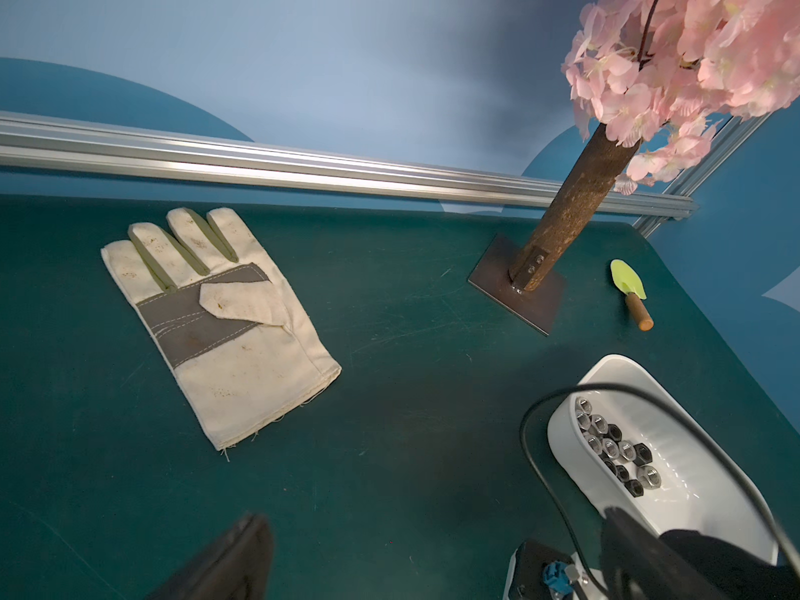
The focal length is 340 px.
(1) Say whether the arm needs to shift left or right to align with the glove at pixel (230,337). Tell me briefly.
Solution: The glove at pixel (230,337)? left.
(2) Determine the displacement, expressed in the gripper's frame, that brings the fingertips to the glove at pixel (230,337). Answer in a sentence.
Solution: The gripper should go 199mm left, 73mm down and 222mm forward.
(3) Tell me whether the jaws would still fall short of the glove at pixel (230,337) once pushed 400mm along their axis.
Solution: no
